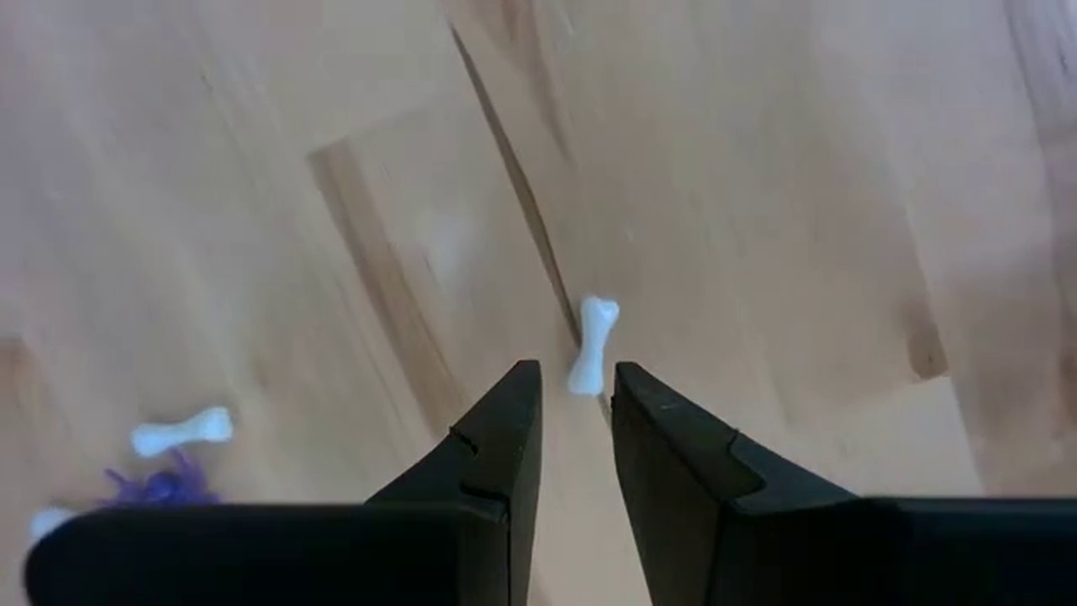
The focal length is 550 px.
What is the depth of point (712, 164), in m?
0.131
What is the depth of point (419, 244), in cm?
13.4
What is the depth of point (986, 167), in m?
0.131
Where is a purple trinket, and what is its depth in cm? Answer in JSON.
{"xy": [165, 487], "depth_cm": 14.2}
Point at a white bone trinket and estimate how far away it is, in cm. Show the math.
Pixel: (593, 344)
Edge pixels: (584, 396), (601, 297)
Size in the image = √((601 - 584)² + (396 - 297)²) = 100 px
Physical size ≈ 2.6 cm
Distance from the camera = focal length · physical size / size in the image = 550 · 2.6 / 100 = 14.3 cm
